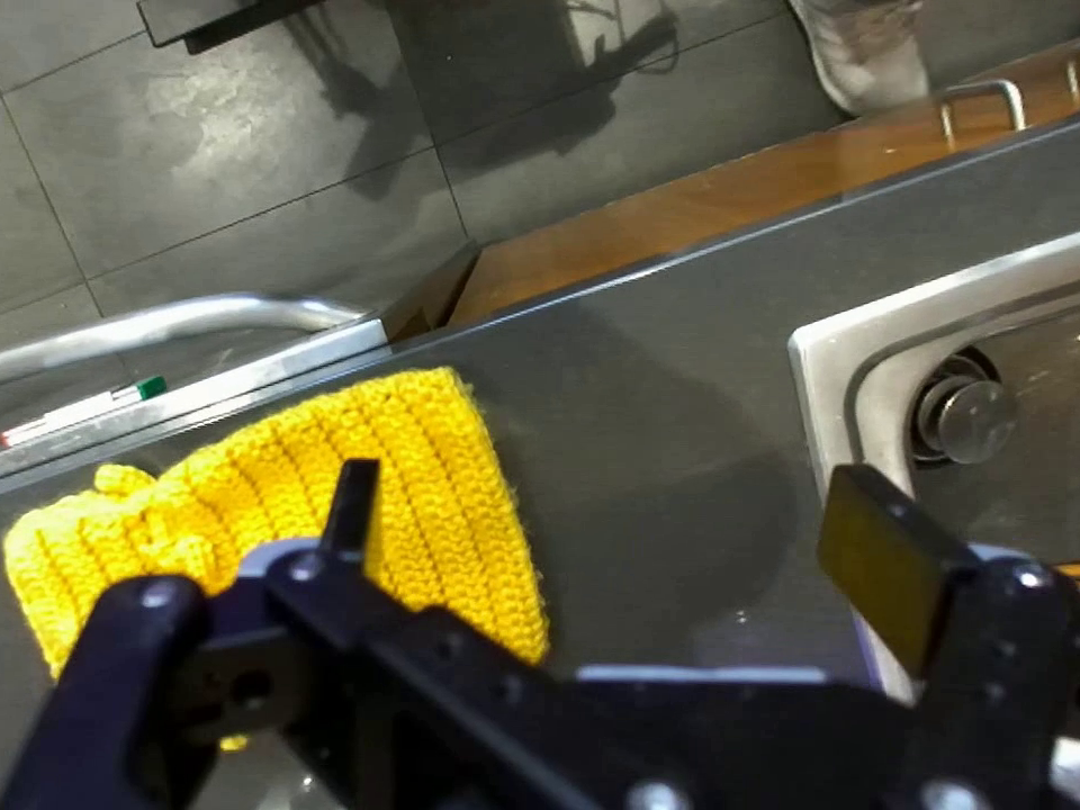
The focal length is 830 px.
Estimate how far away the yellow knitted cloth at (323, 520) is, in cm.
45.0
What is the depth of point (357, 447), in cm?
40.9
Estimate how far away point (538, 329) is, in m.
0.41
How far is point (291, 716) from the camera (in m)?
0.12
